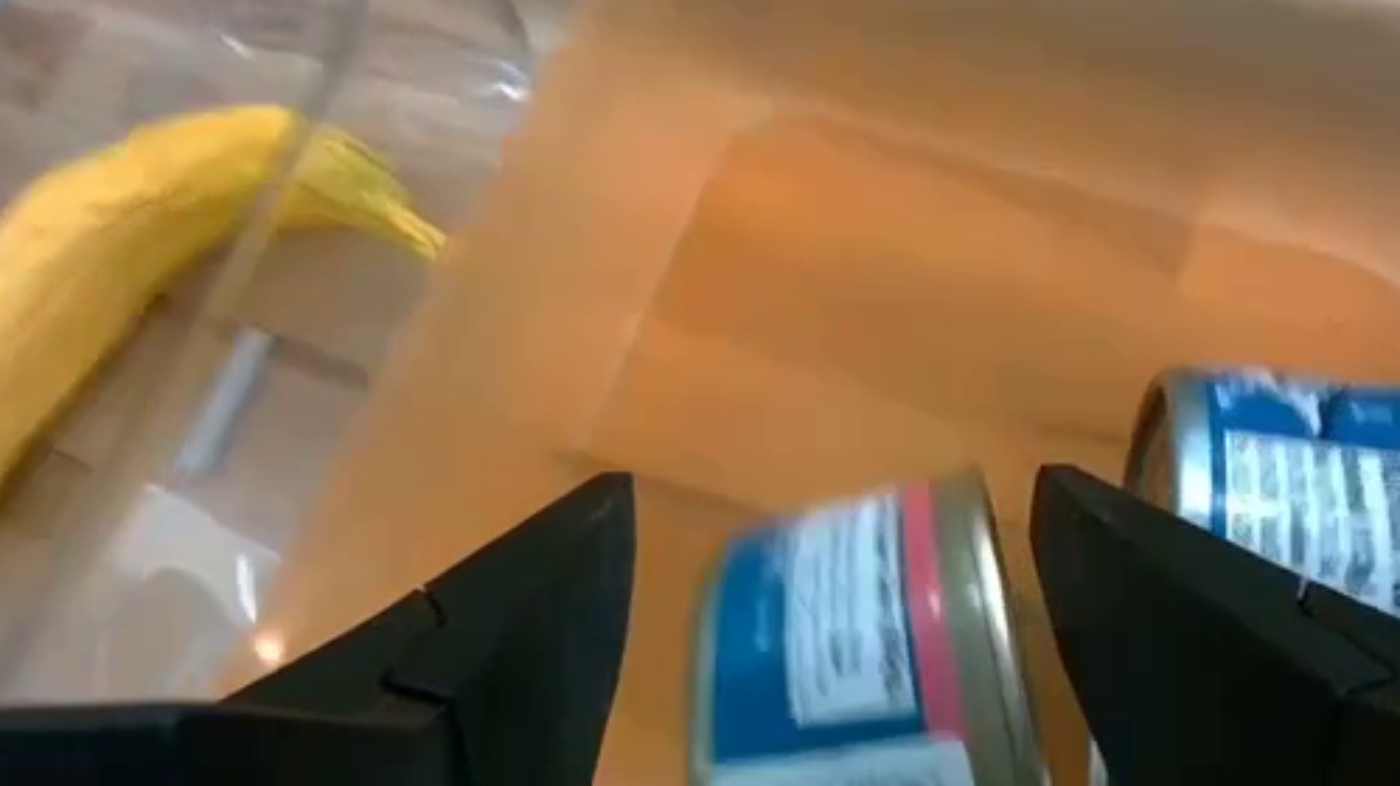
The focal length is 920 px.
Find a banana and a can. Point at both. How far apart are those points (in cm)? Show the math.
Banana: pixel (46, 296), depth: about 22.5 cm
Can: pixel (868, 773), depth: about 11.0 cm
Offset in the image plane: about 20.3 cm
Depth offset = 22.5 - 11.0 = 11.5 cm
Total distance = sqrt(offset in the image plane^2 + depth offset^2) = sqrt(20.3^2 + 11.5^2) = 23.3 cm
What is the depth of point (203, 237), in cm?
24.3
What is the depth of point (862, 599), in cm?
12.3
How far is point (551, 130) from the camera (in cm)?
18.2
